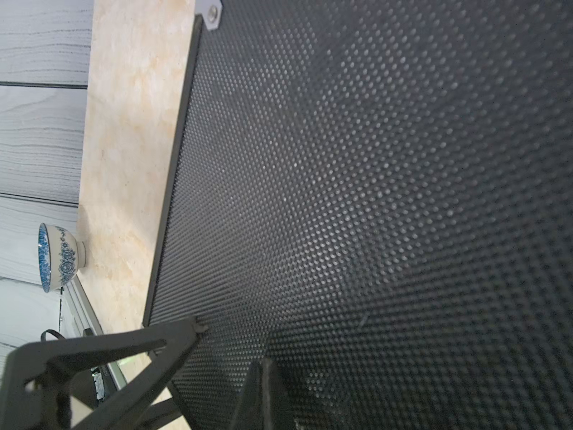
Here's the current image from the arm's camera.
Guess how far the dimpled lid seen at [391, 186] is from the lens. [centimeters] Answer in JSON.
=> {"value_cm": 6.7}
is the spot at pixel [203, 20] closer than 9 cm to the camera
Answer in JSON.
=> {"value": false}
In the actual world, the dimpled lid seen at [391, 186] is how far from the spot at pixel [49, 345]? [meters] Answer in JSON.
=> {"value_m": 0.148}
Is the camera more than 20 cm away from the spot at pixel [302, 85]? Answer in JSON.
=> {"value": false}
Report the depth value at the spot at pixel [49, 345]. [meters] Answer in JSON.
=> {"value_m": 0.095}
